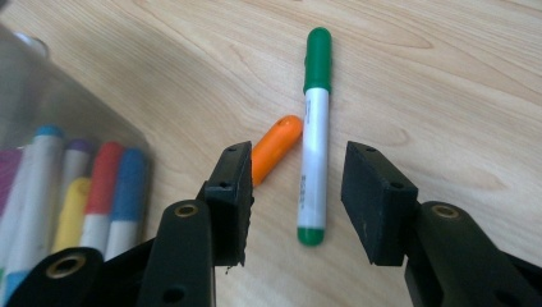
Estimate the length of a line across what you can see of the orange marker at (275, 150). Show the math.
Real span ≈ 1.7 cm
Edge pixels: (262, 138), (283, 157)
Span in the image = √((283 - 262)² + (157 - 138)²) = 28 px
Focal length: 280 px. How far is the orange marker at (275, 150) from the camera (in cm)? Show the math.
Depth = focal length · real span / span in the image = 280 · 1.7 / 28 = 17.0 cm
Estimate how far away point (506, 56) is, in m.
0.162
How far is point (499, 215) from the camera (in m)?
0.139
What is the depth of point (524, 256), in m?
0.132
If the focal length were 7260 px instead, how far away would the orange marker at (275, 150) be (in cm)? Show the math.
Depth = focal length · real span / span in the image = 7260 · 1.7 / 28 = 440.8 cm
